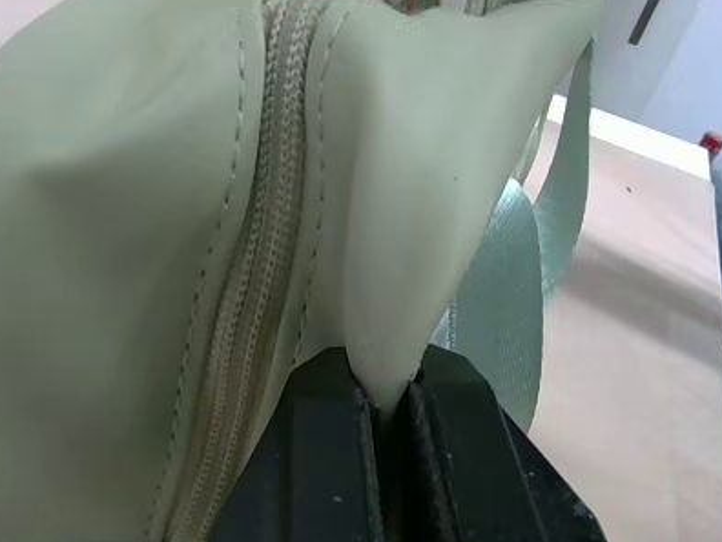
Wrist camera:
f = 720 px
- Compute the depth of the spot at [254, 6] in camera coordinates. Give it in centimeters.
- approximately 10.0 cm
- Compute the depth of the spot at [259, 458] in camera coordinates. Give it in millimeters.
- approximately 65 mm
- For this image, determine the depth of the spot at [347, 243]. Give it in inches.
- approximately 3.4 in
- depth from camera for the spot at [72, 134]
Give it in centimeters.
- approximately 9.2 cm
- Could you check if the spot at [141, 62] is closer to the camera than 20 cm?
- yes
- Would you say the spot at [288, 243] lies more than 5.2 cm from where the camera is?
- yes
